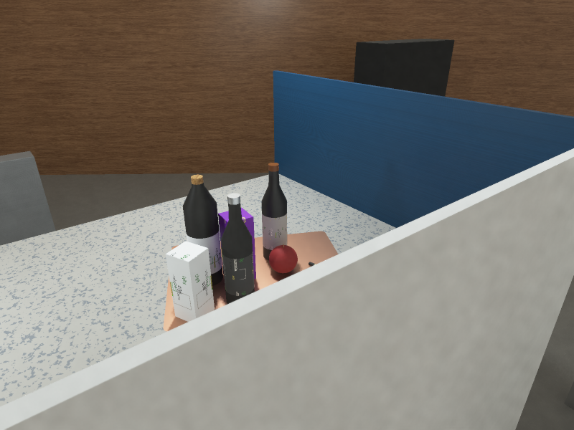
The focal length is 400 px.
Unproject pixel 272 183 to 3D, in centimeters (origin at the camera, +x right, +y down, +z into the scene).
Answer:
(-4.2, -9.1, 114.5)

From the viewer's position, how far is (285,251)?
1.144 m

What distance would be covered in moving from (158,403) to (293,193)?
4.682ft

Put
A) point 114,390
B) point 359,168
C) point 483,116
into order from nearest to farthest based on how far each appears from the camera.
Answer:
point 114,390
point 483,116
point 359,168

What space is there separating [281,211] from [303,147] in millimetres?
630

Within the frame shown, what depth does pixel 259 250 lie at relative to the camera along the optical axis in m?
1.293

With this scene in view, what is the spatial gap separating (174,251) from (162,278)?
259 millimetres

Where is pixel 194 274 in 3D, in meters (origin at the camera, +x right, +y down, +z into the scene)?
(-0.213, 0.138, 0.926)

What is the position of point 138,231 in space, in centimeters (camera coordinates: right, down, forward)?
(-52.4, 5.7, 141.2)

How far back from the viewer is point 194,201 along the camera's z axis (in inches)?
40.01

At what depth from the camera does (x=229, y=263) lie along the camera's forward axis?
97.8 cm

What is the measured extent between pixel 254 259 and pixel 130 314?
0.346m

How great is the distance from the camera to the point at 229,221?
955mm

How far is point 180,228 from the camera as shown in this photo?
143.1cm

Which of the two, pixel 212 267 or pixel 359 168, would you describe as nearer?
pixel 212 267

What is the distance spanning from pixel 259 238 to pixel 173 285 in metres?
0.451

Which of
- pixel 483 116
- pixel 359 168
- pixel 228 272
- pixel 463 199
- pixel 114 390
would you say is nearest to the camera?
pixel 114 390

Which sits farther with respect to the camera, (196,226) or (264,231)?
(264,231)

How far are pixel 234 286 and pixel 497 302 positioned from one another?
585 mm

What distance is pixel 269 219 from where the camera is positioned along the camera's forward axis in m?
1.174

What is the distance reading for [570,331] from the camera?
215.3 centimetres

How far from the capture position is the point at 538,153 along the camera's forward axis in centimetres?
99.3
